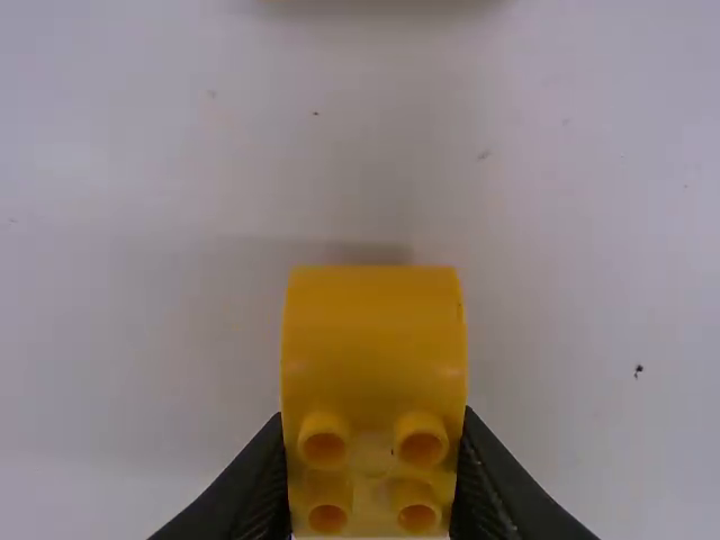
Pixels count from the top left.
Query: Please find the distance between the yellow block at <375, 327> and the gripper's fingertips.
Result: 0.033 m
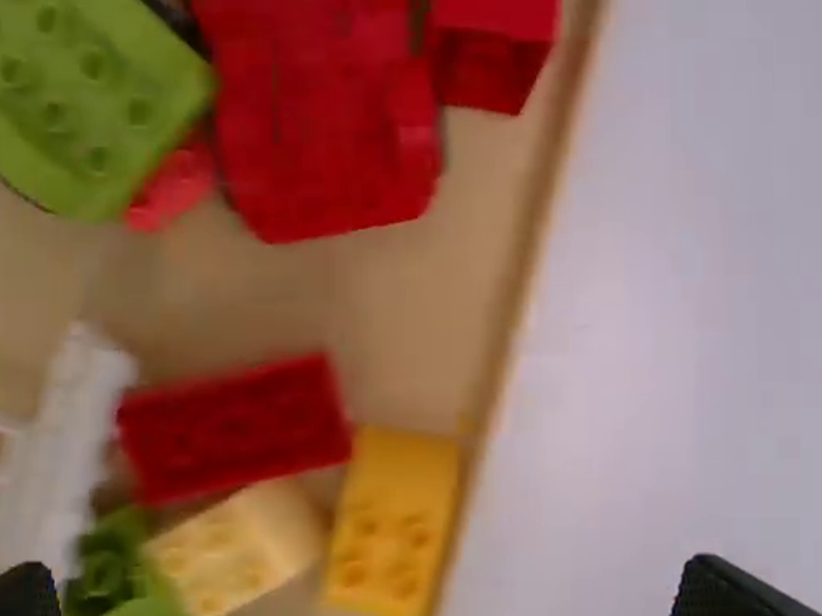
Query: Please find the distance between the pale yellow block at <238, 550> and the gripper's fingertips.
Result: 0.109 m
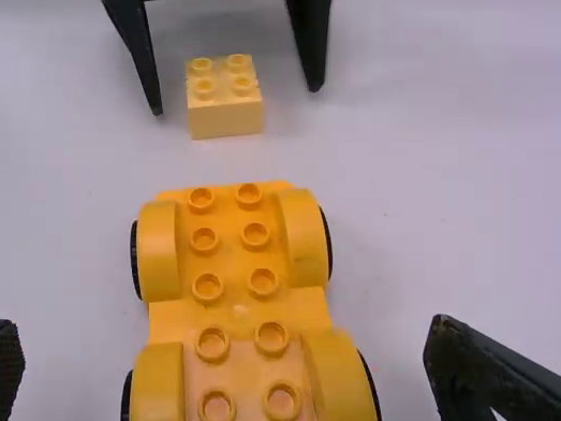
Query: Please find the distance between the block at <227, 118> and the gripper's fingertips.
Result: 0.110 m
